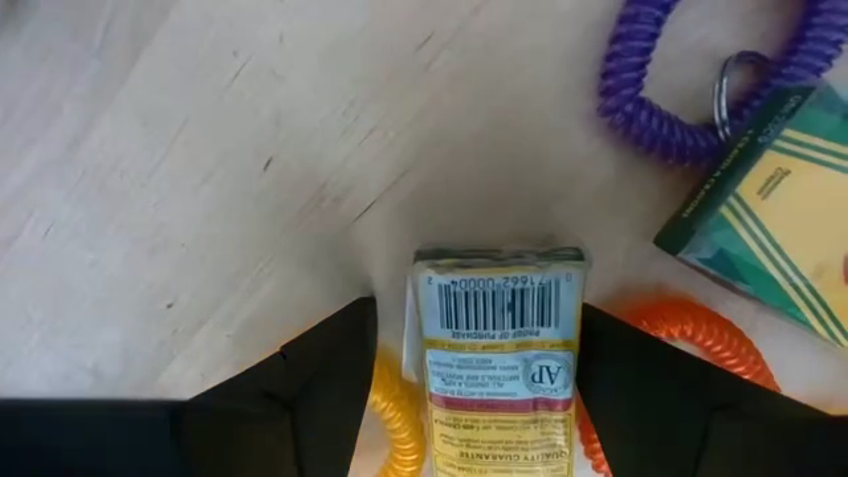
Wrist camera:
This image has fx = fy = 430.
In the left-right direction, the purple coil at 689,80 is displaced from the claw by thirty-nine millimetres to the right.
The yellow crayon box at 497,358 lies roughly twenty-three millimetres from the fingertips.
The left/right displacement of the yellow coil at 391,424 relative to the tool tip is nineteen millimetres to the left.
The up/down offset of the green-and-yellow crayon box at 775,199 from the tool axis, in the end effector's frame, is thirty-five millimetres up.
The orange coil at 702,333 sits fifty-three millimetres from the gripper's fingertips.
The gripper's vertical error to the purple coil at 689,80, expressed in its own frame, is fifty-seven millimetres up.
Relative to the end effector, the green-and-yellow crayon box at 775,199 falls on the right.
